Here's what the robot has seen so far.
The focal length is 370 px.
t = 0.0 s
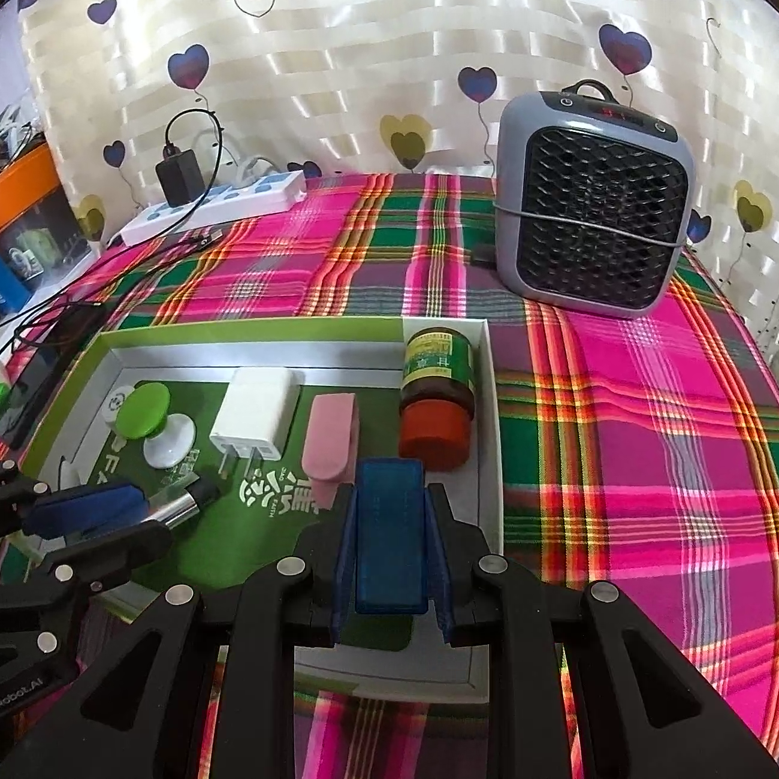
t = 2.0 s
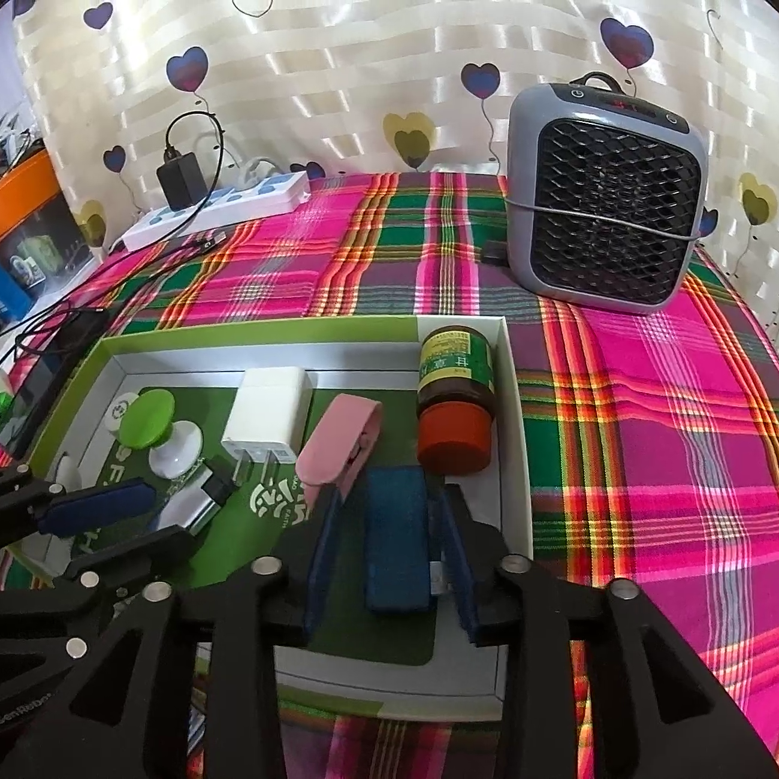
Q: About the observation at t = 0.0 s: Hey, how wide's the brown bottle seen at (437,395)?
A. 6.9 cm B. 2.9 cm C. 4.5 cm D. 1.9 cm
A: B
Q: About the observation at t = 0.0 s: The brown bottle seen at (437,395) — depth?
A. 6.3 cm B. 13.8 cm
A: B
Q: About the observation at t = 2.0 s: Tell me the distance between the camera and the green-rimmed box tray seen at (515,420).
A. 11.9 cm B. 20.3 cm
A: A
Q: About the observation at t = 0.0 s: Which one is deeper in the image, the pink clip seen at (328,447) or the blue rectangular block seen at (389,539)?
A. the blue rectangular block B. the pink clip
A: B
